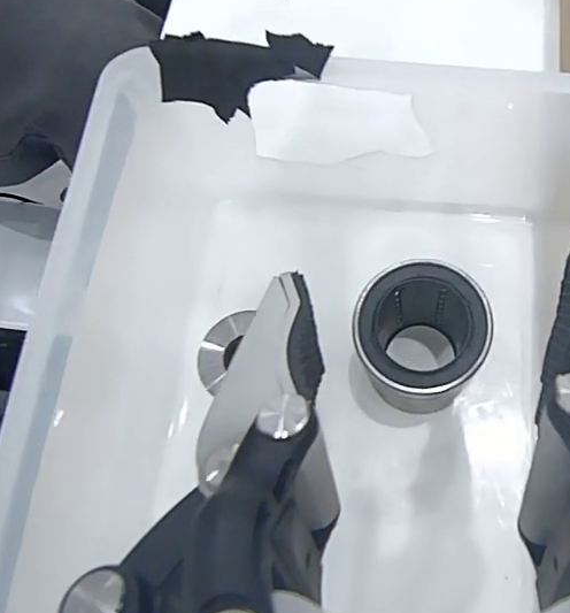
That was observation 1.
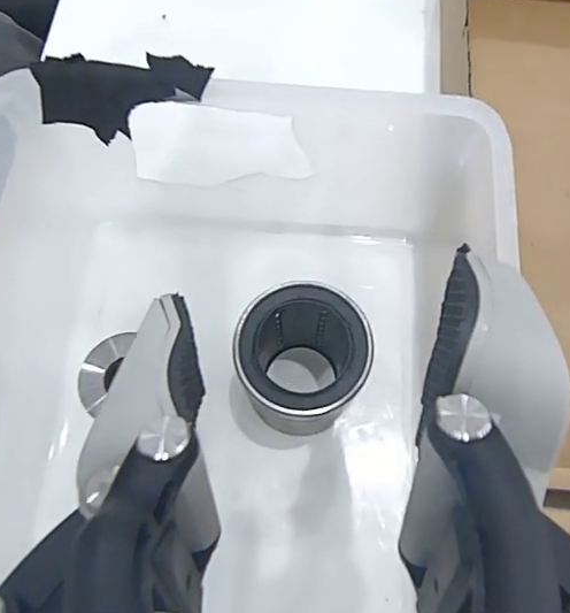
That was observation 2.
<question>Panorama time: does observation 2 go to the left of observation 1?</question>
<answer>No</answer>
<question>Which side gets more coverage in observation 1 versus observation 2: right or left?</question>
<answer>Left</answer>
